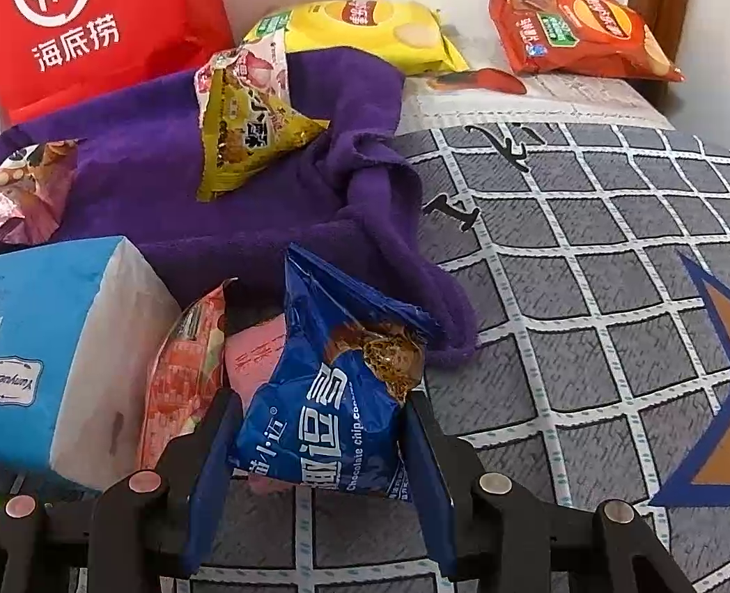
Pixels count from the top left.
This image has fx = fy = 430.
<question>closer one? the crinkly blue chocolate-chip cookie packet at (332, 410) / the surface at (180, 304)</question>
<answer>the crinkly blue chocolate-chip cookie packet at (332, 410)</answer>
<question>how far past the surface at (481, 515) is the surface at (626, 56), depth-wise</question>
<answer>about 23.1 centimetres</answer>
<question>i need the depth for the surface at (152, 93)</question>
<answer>about 28.4 centimetres</answer>
